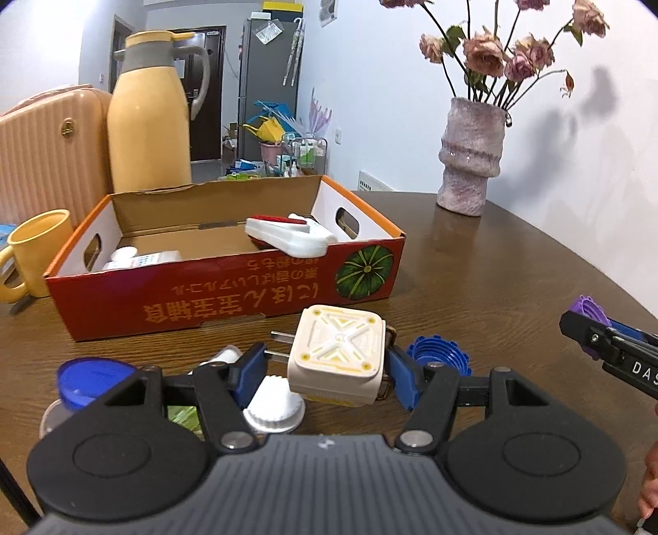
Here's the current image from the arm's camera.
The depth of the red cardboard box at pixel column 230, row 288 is 237 millimetres.
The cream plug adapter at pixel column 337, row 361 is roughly 41 millimetres across.
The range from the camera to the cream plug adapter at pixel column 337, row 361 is 126 millimetres.
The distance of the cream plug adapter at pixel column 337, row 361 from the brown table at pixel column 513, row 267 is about 402 millimetres.
